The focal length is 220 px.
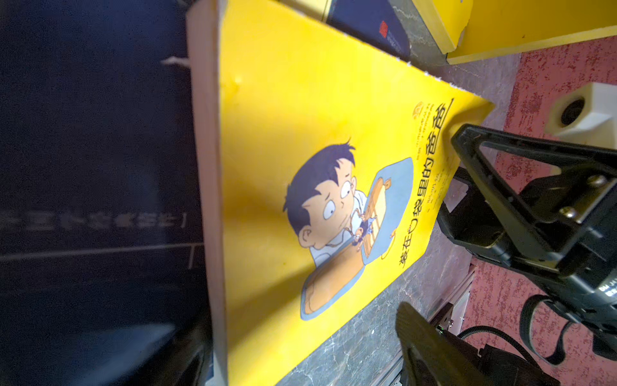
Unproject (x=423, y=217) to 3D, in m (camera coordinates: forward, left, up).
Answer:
(0.189, -0.102, -0.021)

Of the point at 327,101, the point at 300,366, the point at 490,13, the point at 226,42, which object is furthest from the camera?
the point at 490,13

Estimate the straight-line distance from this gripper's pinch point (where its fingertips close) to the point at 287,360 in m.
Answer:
0.04

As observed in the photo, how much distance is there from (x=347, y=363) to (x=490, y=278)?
0.57 metres

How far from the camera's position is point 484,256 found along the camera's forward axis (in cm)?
17.3

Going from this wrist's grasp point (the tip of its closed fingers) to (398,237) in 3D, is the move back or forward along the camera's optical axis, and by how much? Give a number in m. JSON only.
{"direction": "forward", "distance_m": 0.075}

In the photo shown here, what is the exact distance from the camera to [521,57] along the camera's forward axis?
506mm

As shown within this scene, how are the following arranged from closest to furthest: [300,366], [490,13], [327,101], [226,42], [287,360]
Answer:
1. [226,42]
2. [327,101]
3. [287,360]
4. [300,366]
5. [490,13]

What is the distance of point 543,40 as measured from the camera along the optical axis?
0.17 m

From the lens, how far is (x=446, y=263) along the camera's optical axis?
1.266 ft

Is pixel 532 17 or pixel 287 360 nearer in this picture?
pixel 287 360

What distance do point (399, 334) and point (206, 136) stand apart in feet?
0.34

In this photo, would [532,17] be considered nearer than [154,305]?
No

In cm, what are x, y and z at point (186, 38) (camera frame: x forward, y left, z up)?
(6.1, 3.4, 4.0)

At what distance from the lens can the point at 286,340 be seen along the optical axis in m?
0.11

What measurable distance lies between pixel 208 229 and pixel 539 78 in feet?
2.42

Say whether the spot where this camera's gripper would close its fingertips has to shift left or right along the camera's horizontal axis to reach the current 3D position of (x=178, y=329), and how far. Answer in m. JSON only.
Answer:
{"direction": "left", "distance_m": 0.048}

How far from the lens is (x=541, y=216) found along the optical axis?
119 mm

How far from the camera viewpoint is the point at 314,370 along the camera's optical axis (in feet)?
0.58

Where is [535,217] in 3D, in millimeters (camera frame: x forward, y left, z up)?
(118, -125, -13)

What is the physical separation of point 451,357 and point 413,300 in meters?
0.28

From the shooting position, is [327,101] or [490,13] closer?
[327,101]

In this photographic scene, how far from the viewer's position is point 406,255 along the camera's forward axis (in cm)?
19.6

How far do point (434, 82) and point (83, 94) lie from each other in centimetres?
14.9

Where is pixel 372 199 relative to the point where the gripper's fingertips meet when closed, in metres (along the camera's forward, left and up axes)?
(0.031, -0.039, 0.047)

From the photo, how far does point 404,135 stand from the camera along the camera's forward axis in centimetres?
12.3

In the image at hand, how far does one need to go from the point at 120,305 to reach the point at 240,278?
0.118 ft
